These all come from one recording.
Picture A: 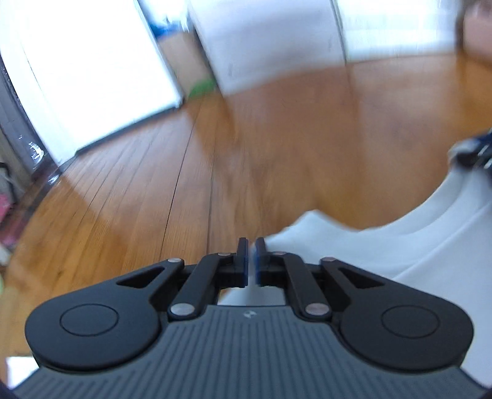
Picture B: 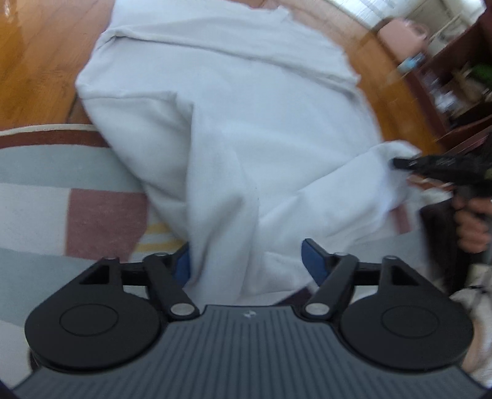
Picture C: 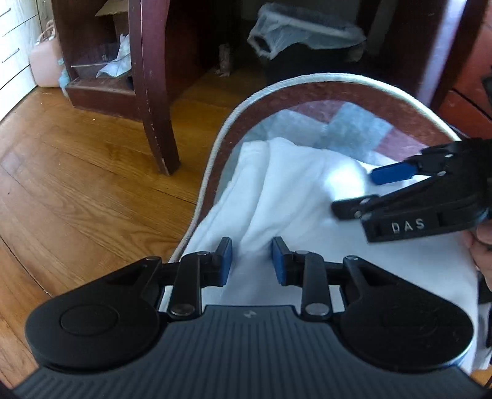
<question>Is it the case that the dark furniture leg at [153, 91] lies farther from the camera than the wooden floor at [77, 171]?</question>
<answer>No</answer>
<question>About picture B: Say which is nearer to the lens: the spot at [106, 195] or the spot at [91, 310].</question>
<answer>Depth-wise, of the spot at [106, 195] and the spot at [91, 310], the nearer is the spot at [91, 310].</answer>
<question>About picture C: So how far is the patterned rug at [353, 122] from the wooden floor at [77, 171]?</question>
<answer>The patterned rug at [353, 122] and the wooden floor at [77, 171] are 0.520 m apart.</answer>
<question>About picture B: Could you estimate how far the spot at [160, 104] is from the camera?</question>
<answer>The camera sees the spot at [160, 104] at a depth of 0.172 m.</answer>
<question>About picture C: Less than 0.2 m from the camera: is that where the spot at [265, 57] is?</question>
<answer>No</answer>
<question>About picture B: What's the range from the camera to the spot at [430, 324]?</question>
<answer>The depth of the spot at [430, 324] is 0.045 m.</answer>
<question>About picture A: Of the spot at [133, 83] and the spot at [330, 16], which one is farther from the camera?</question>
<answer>Between the spot at [133, 83] and the spot at [330, 16], the one that lies farther from the camera is the spot at [133, 83].</answer>
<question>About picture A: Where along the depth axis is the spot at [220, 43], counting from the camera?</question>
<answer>The spot at [220, 43] lies at roughly 0.630 m from the camera.</answer>
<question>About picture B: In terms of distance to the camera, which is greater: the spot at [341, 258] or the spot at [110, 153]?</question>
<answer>Seen from the camera, of the spot at [341, 258] and the spot at [110, 153] the further one is the spot at [110, 153].</answer>
